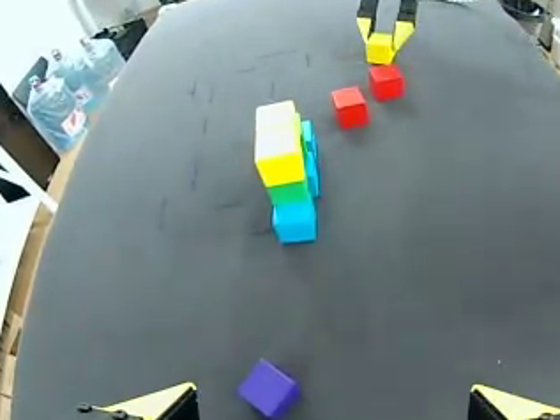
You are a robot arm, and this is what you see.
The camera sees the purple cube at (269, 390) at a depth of 226 mm.
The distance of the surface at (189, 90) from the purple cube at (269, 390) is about 426 mm.
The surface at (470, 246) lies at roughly 277 mm from the camera.
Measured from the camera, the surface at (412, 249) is 289 mm away.
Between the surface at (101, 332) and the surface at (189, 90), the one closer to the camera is the surface at (101, 332).
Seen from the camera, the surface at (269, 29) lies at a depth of 571 mm.
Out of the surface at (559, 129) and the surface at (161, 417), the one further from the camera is the surface at (559, 129).
